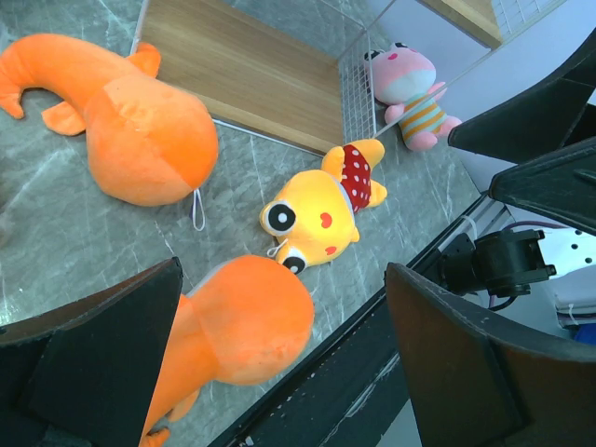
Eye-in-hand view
Give the horizontal offset in the image from the fingertips to the red dotted dress. Report lengths in cm. Tell me briefly.
Answer: Close to 7.9cm to the right.
Where along the depth axis is the red dotted dress, counting from the camera (cm)? Tell me briefly.
Answer: Roughly 46.1cm.
